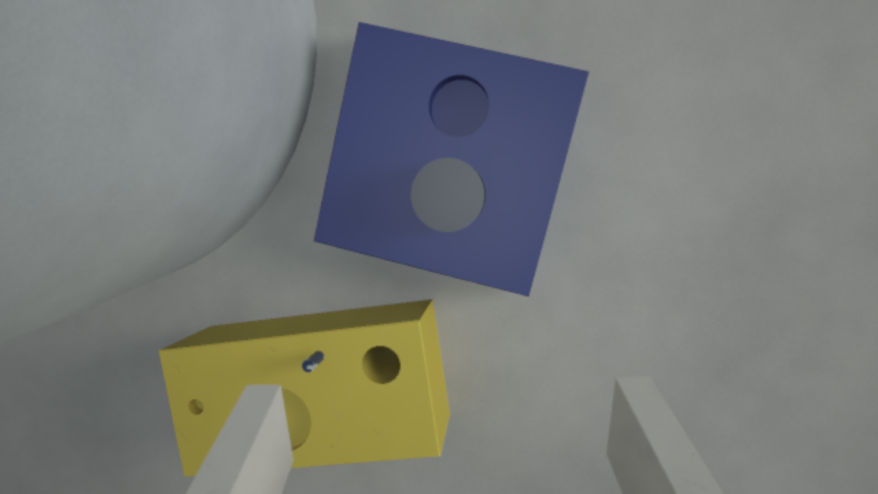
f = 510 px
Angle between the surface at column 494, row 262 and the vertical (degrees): 90
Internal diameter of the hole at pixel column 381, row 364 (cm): 1.4
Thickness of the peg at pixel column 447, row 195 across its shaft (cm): 2.4
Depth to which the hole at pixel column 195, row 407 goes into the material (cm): 0.5
